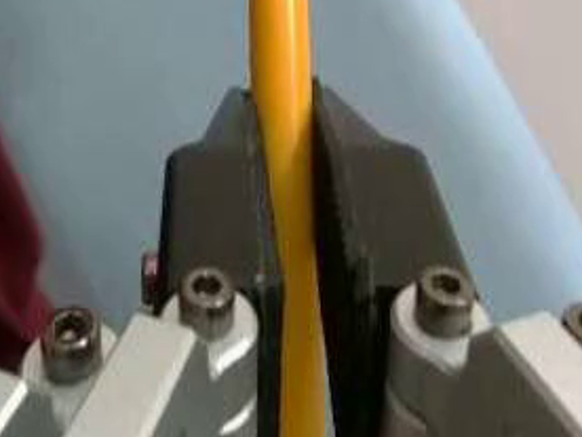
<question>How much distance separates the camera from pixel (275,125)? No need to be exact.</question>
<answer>126 mm.</answer>
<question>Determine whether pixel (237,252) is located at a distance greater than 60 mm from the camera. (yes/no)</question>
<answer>Yes.</answer>
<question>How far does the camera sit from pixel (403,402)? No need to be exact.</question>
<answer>92 mm.</answer>
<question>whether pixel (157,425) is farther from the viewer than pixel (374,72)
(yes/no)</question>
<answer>No.</answer>
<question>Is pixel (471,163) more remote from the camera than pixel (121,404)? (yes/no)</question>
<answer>Yes.</answer>
